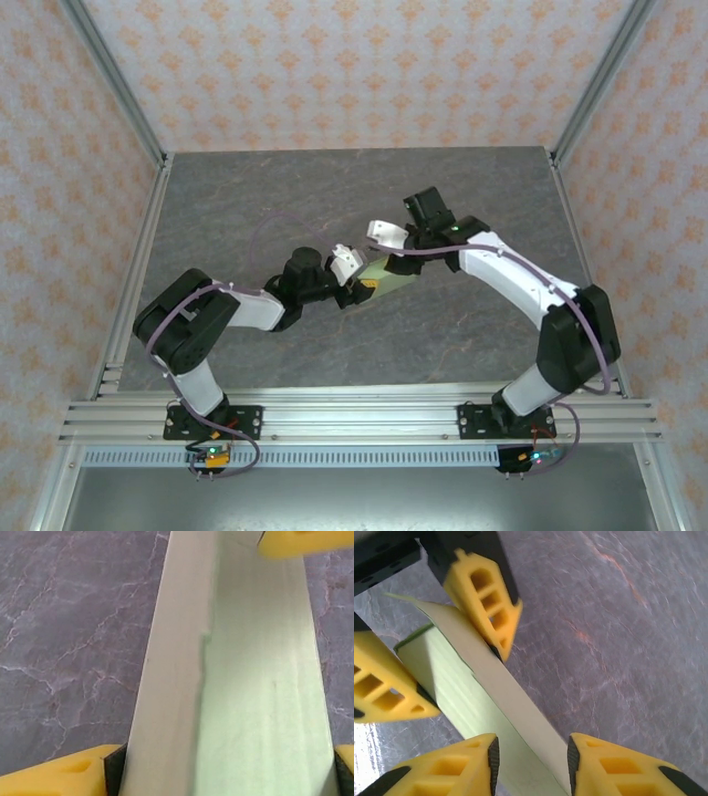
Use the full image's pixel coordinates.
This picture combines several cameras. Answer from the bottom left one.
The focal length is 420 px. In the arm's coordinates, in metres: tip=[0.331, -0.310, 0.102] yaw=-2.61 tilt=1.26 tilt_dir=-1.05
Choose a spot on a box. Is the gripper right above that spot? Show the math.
Box: pixel (250, 713)
Going straight down, the gripper lands at: (229, 764)
Gap right in the picture ~ 0.004 m
Gap up in the picture ~ 0.002 m
Picture right, in the arm's axes = (cos(yaw), sin(yaw)) = (cos(-2.61), sin(-2.61)) = (-0.862, -0.507)
Picture up, in the arm's axes = (-sin(yaw), cos(yaw)) = (0.507, -0.862)
Move = gap right * picture right + gap up * picture up = 0.004 * (-0.862, -0.507) + 0.002 * (0.507, -0.862) = (-0.002, -0.004) m
Goal = tip + move = (0.331, -0.310) + (-0.002, -0.004) = (0.329, -0.314) m
Distance to move = sqrt((-0.002)**2 + (-0.004)**2) = 0.004 m
Lined up (within 0.02 m)? 0.004 < 0.02, so yes
